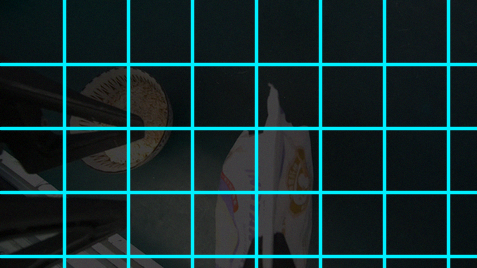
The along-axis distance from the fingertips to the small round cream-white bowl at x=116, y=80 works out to 193 mm.
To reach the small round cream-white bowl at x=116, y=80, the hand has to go left.
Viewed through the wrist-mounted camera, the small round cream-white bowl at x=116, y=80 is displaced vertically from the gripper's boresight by 30 mm up.
